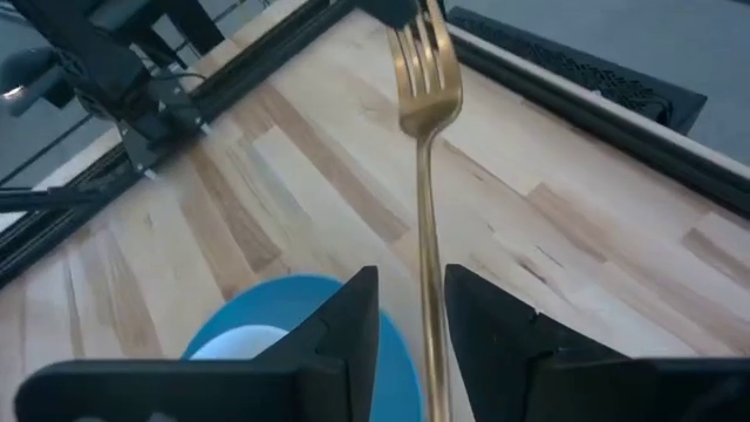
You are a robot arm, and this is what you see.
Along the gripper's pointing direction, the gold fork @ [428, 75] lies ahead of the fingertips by 54 millimetres.
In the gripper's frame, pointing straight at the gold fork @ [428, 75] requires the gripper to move up.
